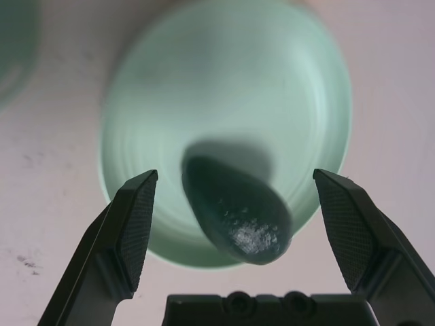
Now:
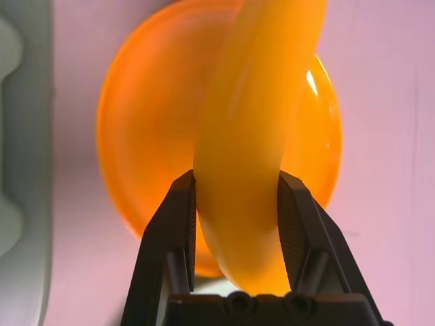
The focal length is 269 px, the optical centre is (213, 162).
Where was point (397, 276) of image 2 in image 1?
out of view
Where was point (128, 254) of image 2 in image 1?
out of view
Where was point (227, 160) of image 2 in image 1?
out of view
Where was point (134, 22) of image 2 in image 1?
out of view
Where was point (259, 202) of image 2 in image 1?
out of view
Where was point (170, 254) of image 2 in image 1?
on the gripper
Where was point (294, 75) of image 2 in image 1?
out of view
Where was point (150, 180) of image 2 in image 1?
out of view
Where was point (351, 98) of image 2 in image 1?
out of view
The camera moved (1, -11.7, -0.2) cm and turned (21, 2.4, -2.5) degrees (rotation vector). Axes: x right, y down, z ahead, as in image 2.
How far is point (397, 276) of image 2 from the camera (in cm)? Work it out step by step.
In image 1: out of view, so can't triangulate
Depth ≈ 29.4 cm
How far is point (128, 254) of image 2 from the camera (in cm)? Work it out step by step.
In image 1: out of view, so can't triangulate
Depth ≈ 18.0 cm
